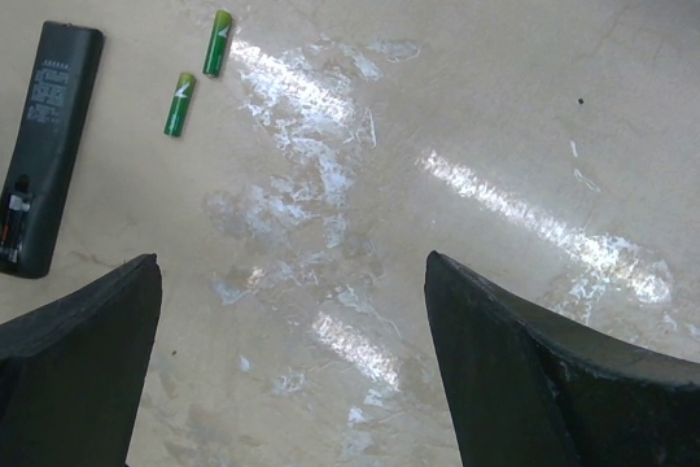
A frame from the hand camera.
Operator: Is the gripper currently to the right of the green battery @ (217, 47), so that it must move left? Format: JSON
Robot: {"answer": true}
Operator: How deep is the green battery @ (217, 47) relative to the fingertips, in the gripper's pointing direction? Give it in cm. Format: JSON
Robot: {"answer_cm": 21.3}
